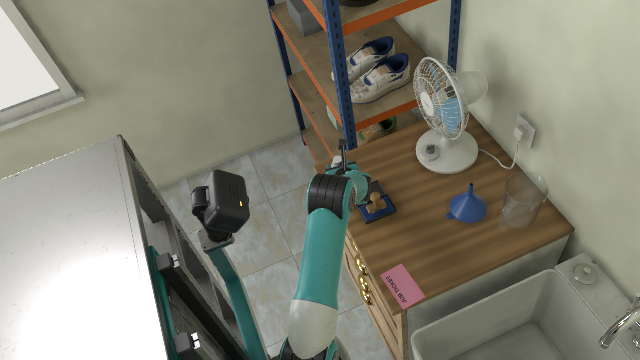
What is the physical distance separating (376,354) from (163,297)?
172.3cm

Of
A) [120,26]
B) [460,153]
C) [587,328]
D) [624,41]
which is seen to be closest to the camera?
[624,41]

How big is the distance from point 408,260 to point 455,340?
303 millimetres

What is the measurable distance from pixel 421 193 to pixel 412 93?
0.427m

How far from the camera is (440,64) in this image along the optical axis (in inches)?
58.22

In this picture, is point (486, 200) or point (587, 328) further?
point (486, 200)

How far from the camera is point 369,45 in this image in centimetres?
199.7

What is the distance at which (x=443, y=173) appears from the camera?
173.0cm

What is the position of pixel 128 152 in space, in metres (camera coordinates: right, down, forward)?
(-0.353, -0.051, 0.948)

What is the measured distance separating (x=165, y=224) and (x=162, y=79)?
1652mm

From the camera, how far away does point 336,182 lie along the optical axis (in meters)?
1.062

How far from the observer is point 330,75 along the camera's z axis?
2046 millimetres

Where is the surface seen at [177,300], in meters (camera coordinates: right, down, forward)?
(-0.233, 0.197, 0.840)

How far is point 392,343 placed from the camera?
6.528 feet

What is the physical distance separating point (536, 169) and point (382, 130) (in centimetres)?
79.3

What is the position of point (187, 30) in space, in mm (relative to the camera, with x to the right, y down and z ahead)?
(-626, -706, 2429)

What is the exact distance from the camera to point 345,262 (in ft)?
7.679

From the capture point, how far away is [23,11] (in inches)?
82.51

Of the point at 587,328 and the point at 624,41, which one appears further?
the point at 587,328

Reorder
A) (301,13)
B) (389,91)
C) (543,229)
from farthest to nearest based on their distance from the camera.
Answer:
(301,13)
(389,91)
(543,229)

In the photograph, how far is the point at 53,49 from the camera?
225.1 centimetres

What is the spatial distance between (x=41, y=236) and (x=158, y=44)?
1.788 metres
